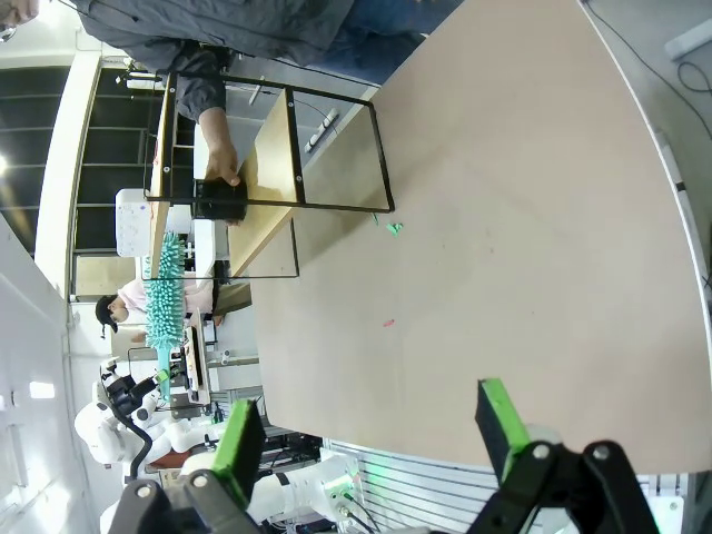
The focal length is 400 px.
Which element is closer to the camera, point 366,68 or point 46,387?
point 366,68

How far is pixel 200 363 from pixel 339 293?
1782 millimetres

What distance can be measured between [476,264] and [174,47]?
73.2cm

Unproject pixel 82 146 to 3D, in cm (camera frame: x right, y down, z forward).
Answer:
(-474.1, -224.3, 550.9)

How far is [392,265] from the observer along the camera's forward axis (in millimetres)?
621

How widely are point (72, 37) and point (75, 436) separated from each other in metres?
6.84

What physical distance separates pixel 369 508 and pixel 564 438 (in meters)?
0.77

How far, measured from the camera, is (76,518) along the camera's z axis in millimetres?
3355

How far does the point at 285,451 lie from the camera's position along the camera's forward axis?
2.70 m

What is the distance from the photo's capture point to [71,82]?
212.01 inches

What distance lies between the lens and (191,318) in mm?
2347

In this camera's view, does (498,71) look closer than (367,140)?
Yes

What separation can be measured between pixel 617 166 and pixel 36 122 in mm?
7903

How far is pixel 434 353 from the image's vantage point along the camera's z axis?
1.774 ft

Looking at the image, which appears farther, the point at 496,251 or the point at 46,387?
the point at 46,387

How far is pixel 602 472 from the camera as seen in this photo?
7.7cm

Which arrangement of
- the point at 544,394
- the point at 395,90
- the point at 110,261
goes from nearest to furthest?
the point at 544,394 < the point at 395,90 < the point at 110,261

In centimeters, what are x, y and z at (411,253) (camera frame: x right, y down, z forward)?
(7.9, -3.3, 57.8)

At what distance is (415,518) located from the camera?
793 millimetres

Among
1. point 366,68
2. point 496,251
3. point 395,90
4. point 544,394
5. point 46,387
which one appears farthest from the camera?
point 46,387

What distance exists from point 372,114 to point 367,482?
2.891 ft

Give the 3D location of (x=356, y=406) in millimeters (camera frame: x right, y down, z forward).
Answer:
(0, 247, 728)

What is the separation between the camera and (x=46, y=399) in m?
3.48
